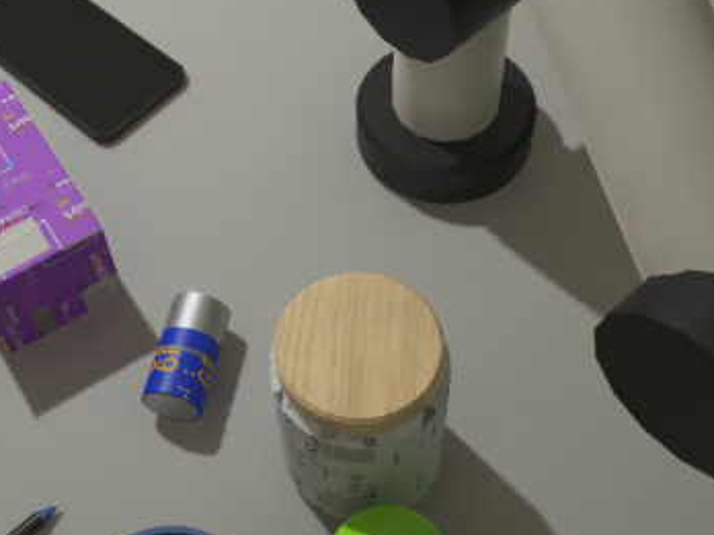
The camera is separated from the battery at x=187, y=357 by 61.8 centimeters.
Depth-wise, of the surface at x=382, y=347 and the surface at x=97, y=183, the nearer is the surface at x=382, y=347.
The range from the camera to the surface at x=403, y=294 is 54.1 centimeters.
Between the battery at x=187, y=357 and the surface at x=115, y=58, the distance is 24.2 centimeters.
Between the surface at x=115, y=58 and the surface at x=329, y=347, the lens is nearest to the surface at x=329, y=347.
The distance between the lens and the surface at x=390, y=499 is 58.0 centimeters.
